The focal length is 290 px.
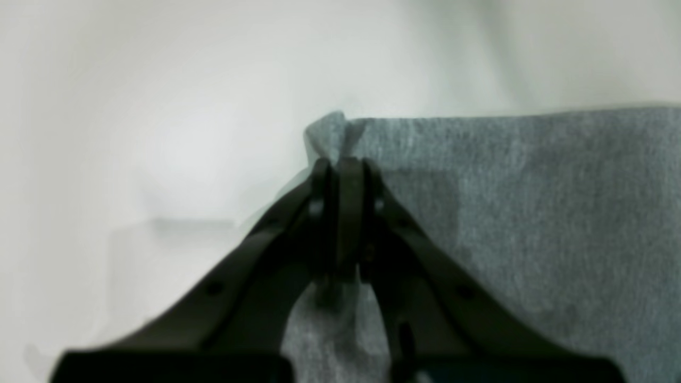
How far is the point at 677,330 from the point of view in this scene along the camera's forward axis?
5.22 inches

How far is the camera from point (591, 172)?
122 millimetres

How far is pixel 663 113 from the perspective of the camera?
0.130 meters

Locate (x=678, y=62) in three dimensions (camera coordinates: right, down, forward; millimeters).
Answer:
(152, -60, 128)

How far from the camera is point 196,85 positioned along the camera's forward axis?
10.9 centimetres

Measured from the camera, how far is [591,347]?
0.132 metres

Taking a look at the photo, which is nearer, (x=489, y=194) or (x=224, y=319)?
(x=224, y=319)

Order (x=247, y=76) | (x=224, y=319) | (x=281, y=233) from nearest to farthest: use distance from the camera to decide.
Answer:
(x=224, y=319) < (x=281, y=233) < (x=247, y=76)

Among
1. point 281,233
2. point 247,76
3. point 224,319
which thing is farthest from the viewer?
point 247,76

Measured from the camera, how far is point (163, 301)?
11.3 cm

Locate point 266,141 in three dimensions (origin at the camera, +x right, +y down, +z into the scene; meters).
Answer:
(-0.031, -0.021, 0.114)

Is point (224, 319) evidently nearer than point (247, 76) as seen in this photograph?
Yes

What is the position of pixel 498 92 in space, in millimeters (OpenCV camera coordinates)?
(65, -43, 122)

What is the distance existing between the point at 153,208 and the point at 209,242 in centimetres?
2.4

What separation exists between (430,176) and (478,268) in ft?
0.148

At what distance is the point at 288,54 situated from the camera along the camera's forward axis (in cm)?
11.2

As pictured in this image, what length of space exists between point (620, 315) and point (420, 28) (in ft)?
0.512

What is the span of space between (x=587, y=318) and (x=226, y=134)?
0.176 metres

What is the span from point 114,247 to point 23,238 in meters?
0.033

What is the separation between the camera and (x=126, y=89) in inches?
4.20

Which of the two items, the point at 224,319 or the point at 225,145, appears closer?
the point at 224,319

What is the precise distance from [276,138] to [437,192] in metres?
0.068

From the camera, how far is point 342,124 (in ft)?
0.382
